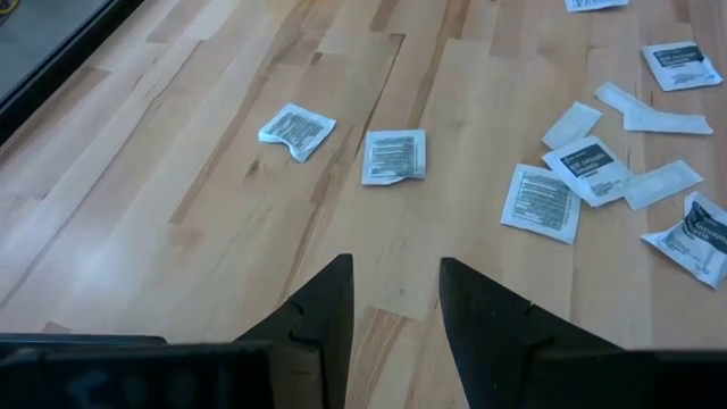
Give me the side offset to the small white printed packet near x=541, y=210, measured from the fingertips. Report lengths in m. Digits only. Use signs: + is right.
Answer: 0.117
Along the tool's pointing axis, how far past the tip is the small white printed packet near x=541, y=210 in m? Digits only.
Answer: 0.155
